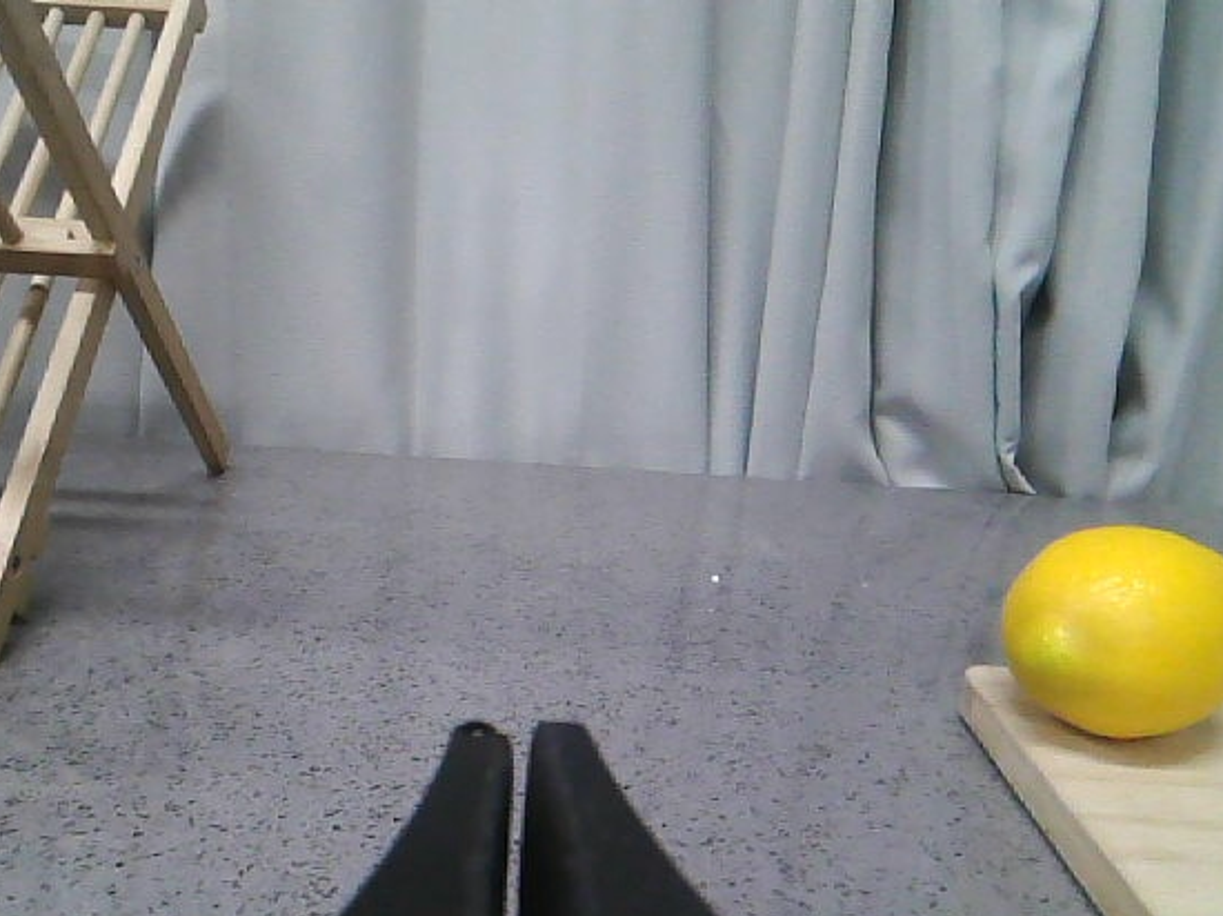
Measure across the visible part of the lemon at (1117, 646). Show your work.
Physical span ≈ 6.6 cm
Edge pixels: (1117, 528), (1117, 737)
Span in the image = 737 - 528 = 209 px
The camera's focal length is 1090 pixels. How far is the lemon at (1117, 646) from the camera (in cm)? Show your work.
Distance = focal length * physical span / span in the image = 1090 * 6.6 / 209 = 34.4 cm
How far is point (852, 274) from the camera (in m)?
0.672
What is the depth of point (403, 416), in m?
0.733
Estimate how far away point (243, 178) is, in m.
0.673
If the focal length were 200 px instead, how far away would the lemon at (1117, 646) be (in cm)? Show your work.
Distance = focal length * physical span / span in the image = 200 * 6.6 / 209 = 6.3 cm
